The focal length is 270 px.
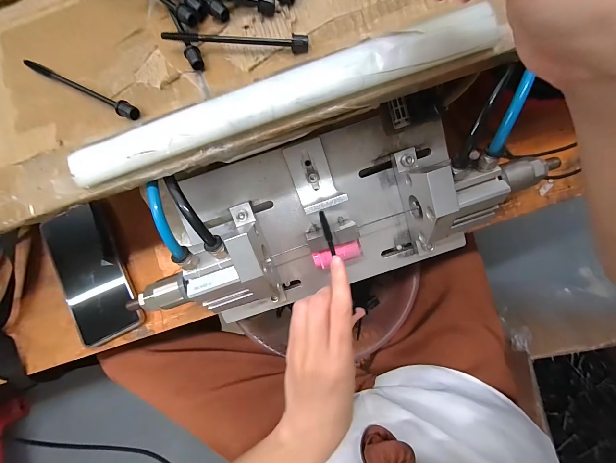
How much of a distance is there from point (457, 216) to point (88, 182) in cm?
28.3

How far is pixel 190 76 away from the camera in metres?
0.196

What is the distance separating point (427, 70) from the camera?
0.591 ft

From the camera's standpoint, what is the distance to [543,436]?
0.340 m

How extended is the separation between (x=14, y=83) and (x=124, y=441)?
1521mm

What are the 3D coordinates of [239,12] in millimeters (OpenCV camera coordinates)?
(-50, -158, 197)

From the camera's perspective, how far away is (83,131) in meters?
0.201

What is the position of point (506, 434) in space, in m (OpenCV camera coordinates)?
(0.234, 0.240, 0.322)

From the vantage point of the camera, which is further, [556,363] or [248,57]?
[556,363]

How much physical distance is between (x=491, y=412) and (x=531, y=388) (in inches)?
11.29

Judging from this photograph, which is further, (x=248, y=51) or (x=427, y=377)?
(x=427, y=377)

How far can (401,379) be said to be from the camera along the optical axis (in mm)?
384

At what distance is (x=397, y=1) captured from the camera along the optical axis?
0.608ft

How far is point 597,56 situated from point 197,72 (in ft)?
0.705

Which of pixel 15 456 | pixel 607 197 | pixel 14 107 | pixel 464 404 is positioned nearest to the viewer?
pixel 607 197

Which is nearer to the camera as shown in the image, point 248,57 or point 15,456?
point 248,57

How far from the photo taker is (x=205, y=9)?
190 mm

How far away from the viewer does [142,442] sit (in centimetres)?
120.5

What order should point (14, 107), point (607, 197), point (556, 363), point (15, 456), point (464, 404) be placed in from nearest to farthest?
1. point (607, 197)
2. point (14, 107)
3. point (464, 404)
4. point (556, 363)
5. point (15, 456)

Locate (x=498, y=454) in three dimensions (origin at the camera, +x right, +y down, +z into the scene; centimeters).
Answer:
(20.7, 24.2, 29.7)

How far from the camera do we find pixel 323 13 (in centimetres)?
19.0

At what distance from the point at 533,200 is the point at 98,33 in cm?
43.7

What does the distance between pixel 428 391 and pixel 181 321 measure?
33.2 cm
